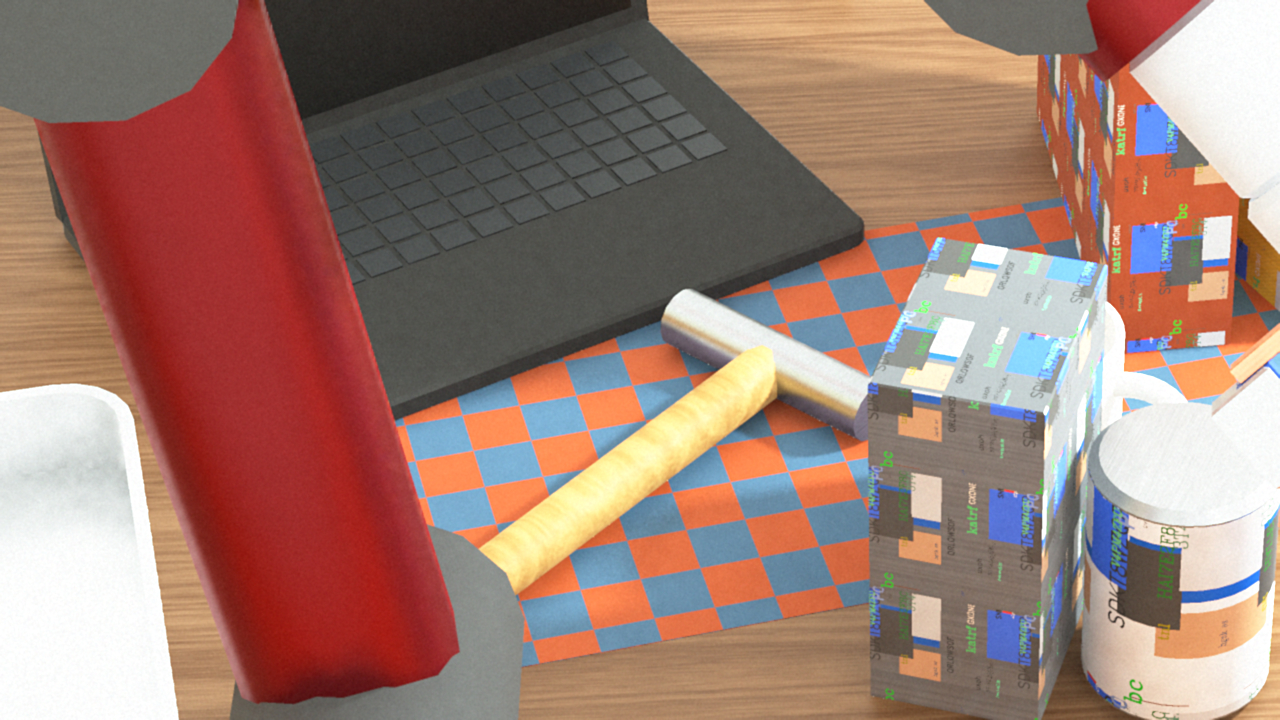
Which of the two, the box @ (x=983, y=478) or the point at (x=39, y=342), is further from the camera? Answer in JSON.
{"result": "point at (x=39, y=342)"}
Which of the two, the point at (x=1178, y=568) or the point at (x=170, y=352), is further from the camera? Answer in JSON.
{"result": "point at (x=1178, y=568)"}
Which of the two, the can @ (x=1176, y=567) or the point at (x=319, y=386), is further from the camera? Answer in JSON.
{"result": "can @ (x=1176, y=567)"}
I'd like to know the distance between the box @ (x=983, y=478) and the hammer @ (x=685, y=428). (in meters) Answer in JSON.
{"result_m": 0.2}
